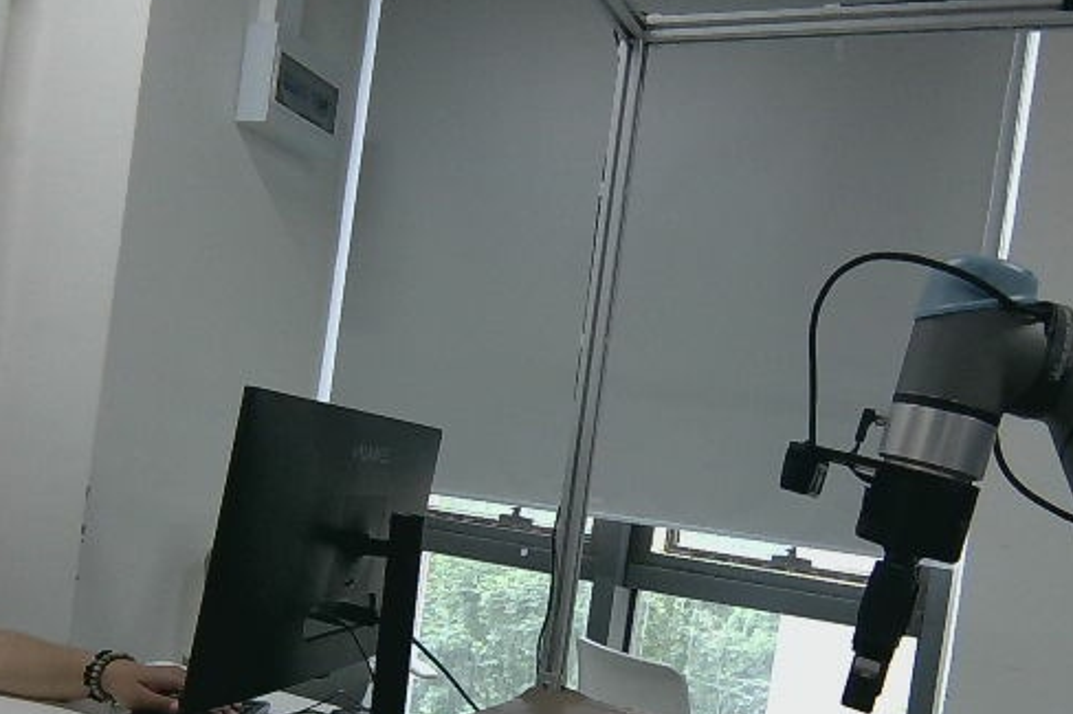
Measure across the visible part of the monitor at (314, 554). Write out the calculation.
Real size ≈ 31.3 cm
Opposite edges: (296, 684), (335, 406)
Size in the image = √((335 − 296)² + (684 − 406)²) = 281 px
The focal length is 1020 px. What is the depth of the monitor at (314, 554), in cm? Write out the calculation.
Depth = focal length × real size ÷ size in the image = 1020 × 31.3 ÷ 281 = 113.6 cm
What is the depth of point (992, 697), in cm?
220.8
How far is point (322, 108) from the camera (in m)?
2.616
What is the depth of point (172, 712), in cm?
131.1
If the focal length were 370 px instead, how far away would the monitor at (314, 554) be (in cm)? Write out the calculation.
Depth = focal length × real size ÷ size in the image = 370 × 31.3 ÷ 281 = 41.2 cm
